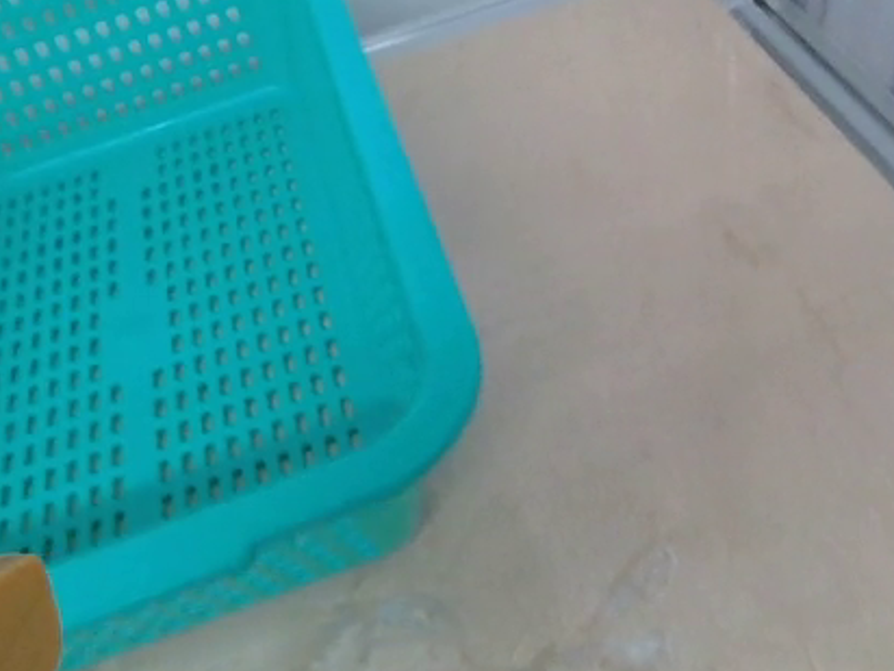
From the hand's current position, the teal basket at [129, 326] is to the left.
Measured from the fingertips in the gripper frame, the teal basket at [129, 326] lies 0.155 m to the left, 0.110 m down and 0.255 m forward.
